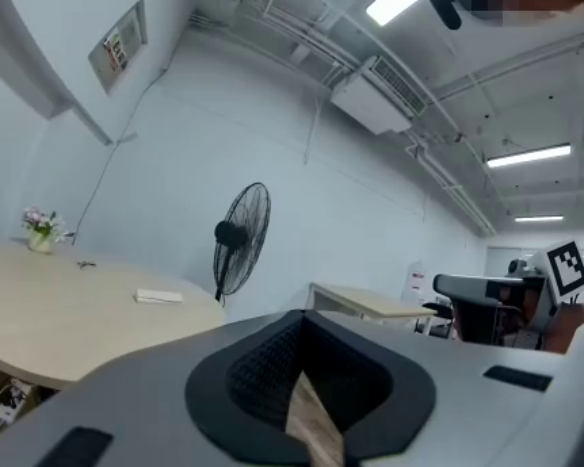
Operator: Where along the depth axis is the point at 183,211, counting from the camera?
[A] 1.0 metres
[B] 1.8 metres
Robot: B
Operator: The point at 420,106 is less than 1 metre from camera, true?
[A] Yes
[B] No
Robot: B
Operator: How far away from the viewer does the point at 304,34 sit?
[A] 4.5 metres
[B] 1.6 metres
[C] 2.7 metres
Robot: B
Operator: Hey, which is nearer the camera, the point at 140,188 or the point at 340,201?
[A] the point at 340,201
[B] the point at 140,188
Robot: B
Operator: Guess how far the point at 226,209 is from the lens.
[A] 0.9 metres
[B] 2.0 metres
Robot: B
